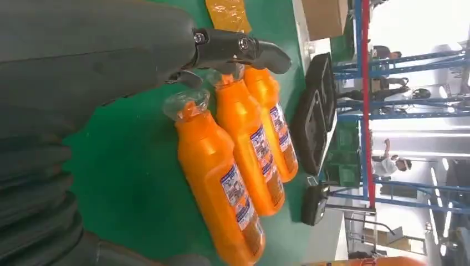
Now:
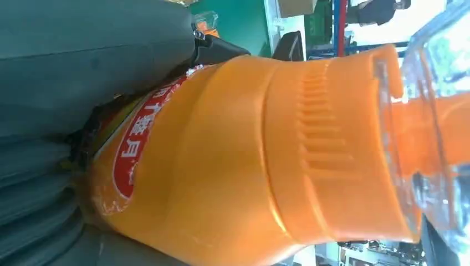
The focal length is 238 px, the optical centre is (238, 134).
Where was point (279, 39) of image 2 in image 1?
[310, 61]
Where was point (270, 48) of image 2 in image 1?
[303, 72]
